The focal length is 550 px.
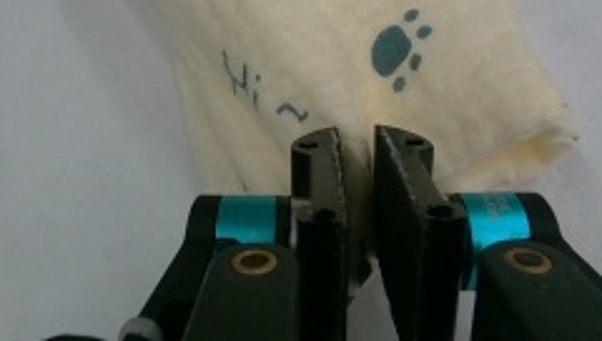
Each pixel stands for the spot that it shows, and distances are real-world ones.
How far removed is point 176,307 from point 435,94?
0.217 feet

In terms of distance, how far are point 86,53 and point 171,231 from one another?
6.6cm

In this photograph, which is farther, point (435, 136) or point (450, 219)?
point (435, 136)

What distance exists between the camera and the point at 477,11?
114 mm

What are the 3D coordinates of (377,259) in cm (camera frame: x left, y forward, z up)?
(-1.4, 9.8, -1.6)

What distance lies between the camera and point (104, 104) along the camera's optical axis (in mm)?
149

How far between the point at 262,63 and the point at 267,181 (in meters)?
0.026

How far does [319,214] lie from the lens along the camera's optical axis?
3.07 inches

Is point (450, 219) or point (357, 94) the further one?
point (357, 94)

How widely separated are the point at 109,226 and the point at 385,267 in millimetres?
72

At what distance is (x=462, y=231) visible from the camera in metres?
0.075

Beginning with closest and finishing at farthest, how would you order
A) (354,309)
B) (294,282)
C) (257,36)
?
(294,282) → (354,309) → (257,36)

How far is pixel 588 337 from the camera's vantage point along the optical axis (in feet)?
0.182

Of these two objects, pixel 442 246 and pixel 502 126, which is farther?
pixel 502 126

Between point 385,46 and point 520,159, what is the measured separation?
0.040 meters

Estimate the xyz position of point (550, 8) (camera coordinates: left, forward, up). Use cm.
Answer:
(-6.2, 13.5, 4.1)

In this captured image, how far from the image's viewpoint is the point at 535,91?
9.9cm

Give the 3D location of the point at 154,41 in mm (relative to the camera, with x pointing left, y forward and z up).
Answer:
(42, 156, 37)

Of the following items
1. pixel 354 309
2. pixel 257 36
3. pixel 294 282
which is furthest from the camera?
pixel 257 36

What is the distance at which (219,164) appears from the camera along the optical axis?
12.2cm

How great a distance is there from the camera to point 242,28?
0.126 m

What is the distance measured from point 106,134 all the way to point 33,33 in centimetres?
5.1

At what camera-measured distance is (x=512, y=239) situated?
7.8 cm
